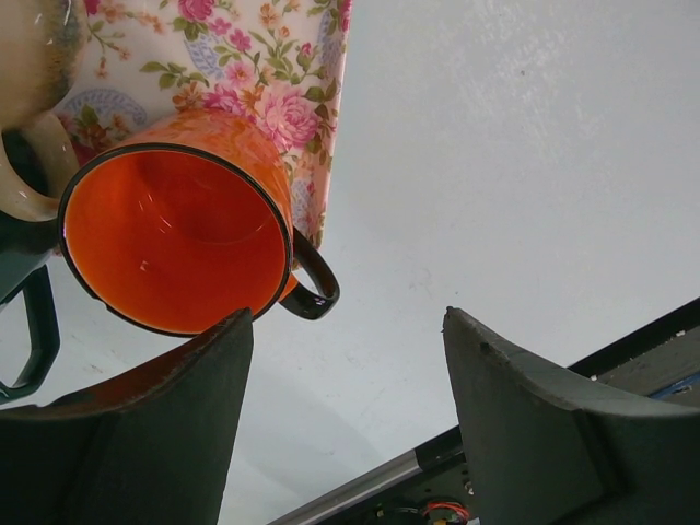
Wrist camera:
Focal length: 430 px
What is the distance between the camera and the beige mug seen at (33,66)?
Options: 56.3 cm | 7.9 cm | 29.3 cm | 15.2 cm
15.2 cm
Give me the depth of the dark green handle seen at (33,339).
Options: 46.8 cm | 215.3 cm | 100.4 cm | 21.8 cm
21.8 cm
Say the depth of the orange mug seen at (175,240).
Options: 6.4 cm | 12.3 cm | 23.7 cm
23.7 cm
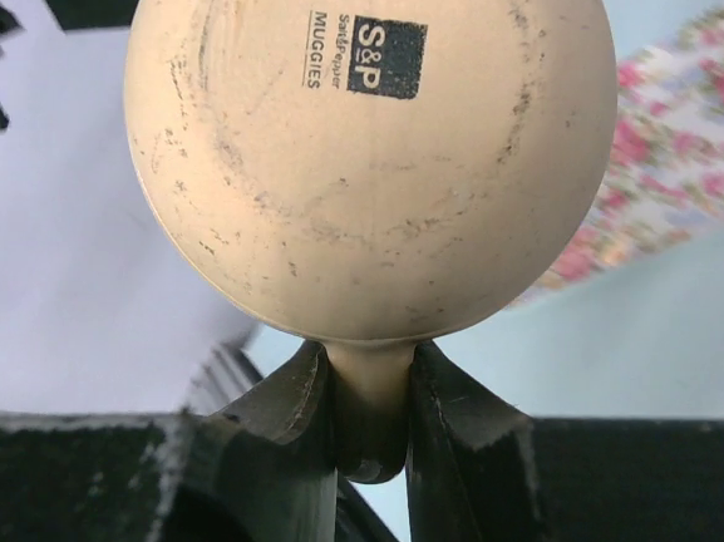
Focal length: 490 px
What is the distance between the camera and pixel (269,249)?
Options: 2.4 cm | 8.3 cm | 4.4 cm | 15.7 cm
8.3 cm
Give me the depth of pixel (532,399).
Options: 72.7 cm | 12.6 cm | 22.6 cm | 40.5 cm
40.5 cm
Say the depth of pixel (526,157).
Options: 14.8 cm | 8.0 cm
8.0 cm
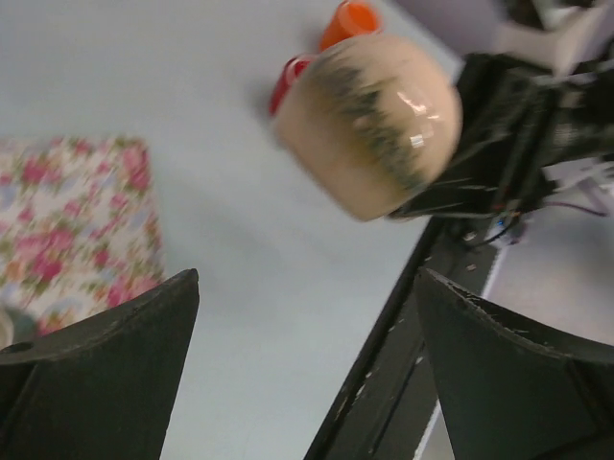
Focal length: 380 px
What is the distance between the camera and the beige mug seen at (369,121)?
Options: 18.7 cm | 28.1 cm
18.7 cm
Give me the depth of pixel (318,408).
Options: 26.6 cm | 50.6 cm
50.6 cm
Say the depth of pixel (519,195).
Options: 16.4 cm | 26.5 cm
26.5 cm
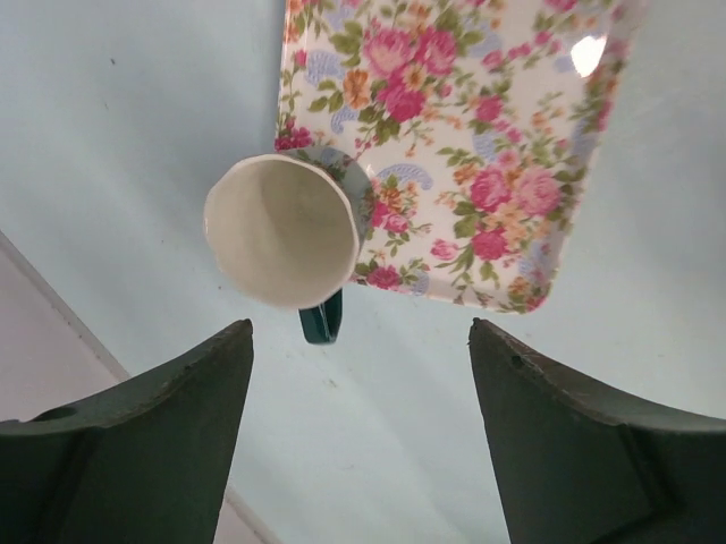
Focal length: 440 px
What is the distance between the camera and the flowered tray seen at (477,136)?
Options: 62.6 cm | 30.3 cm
30.3 cm
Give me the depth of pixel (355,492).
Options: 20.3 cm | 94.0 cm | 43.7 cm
43.7 cm
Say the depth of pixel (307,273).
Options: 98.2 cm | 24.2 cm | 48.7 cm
24.2 cm
